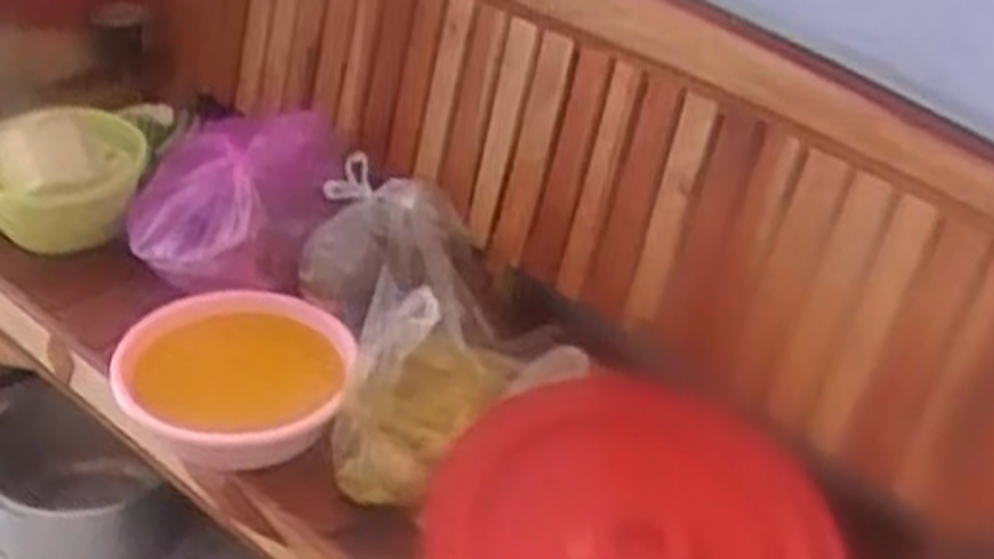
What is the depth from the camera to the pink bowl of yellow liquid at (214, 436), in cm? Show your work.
Opposite edges: (109, 363), (352, 363)
Real size across the view ≈ 25.7 cm
Size in pixels = 352 - 109 = 243 px
Focal length ≈ 1340 px
Depth = focal length * real size / size in pixels = 1340 * 25.7 / 243 = 141.7 cm
